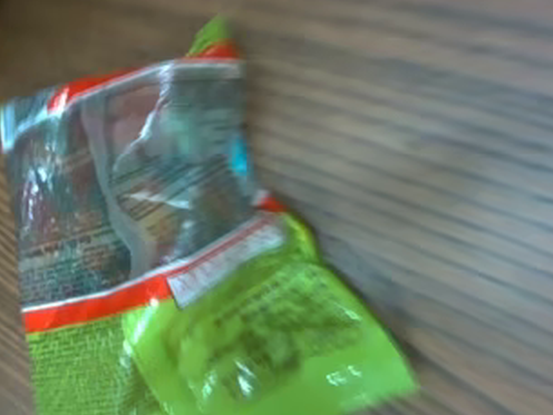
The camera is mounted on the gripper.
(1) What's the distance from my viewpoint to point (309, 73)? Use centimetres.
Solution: 21.9 cm
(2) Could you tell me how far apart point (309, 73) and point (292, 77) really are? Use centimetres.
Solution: 0.6 cm
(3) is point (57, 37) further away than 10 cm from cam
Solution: yes
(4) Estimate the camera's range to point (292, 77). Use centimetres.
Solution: 22.0 cm
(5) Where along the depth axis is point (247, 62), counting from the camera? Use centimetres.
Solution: 22.4 cm
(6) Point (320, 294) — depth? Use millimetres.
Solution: 198 mm
